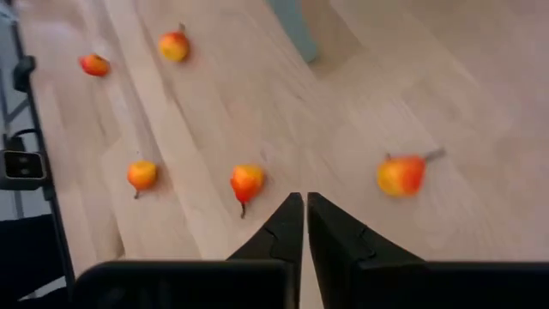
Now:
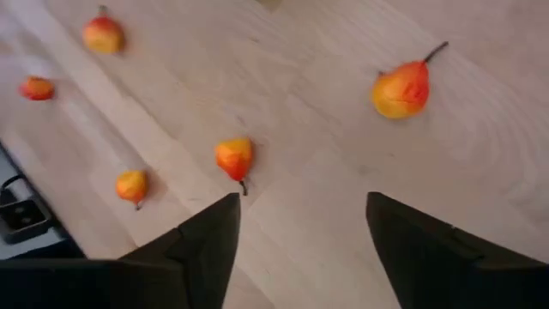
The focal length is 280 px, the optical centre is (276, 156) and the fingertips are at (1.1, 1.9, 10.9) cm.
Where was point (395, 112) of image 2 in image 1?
[392, 190]
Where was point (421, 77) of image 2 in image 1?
[419, 170]
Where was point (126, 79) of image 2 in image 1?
[177, 86]
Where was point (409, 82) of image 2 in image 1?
[409, 170]
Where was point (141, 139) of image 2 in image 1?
[167, 138]
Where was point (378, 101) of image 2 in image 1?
[381, 177]
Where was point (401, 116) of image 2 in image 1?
[395, 194]
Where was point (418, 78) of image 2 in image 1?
[416, 169]
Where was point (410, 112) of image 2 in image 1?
[403, 193]
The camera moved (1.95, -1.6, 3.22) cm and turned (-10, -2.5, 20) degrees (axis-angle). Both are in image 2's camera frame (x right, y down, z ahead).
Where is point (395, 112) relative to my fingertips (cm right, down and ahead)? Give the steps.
In image 1: (392, 190)
Lens distortion: small
With the camera's turn undone = (392, 190) rotated by (10, 2.5, -20) degrees = (403, 97)
Shift in y = 97 - 112 = -15 px
Pixels from centre = 97 - 156 = -59 px
Depth = (focal length · move down - pixels from centre · move ahead) / shift = (280 · (-1.6) - (-59) · 3.22) / (-15) = (-448 - (-189.98)) / (-15) = -258.02 / (-15) = 17.2 cm
Right of the camera = (x - centre x) · depth / focal length = (395 - 276) · 17.2 / 280 = 7.3 cm
Down from the camera = (y - centre y) · depth / focal length = (112 - 156) · 17.2 / 280 = -2.7 cm
From the fingertips = (right, down, depth) - fingertips = (7.3, -2.7, 17.2) - (1.1, 1.9, 10.9) = (6.2, -4.6, 6.3) cm
Would closing now pinch that exact spot? no
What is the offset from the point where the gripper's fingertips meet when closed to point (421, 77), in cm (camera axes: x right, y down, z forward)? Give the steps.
In image 1: (419, 170)
Lens distortion: small
With the camera's turn undone = (419, 170) rotated by (10, 2.5, -20) degrees = (425, 67)
Shift in y = 67 - 77 = -10 px
Pixels from centre = 67 - 156 = -89 px
Depth = (focal length · move down - pixels from centre · move ahead) / shift = (280 · (-1.6) - (-89) · 3.22) / (-10) = (-448 - (-286.58)) / (-10) = -161.42 / (-10) = 16.1 cm
Right of the camera ≈ 8.5 cm
Down from the camera ≈ -4.6 cm
From the fingertips = (right, down, depth) - fingertips = (8.5, -4.6, 16.1) - (1.1, 1.9, 10.9) = (7.4, -6.5, 5.2) cm
Would closing now pinch that exact spot? no
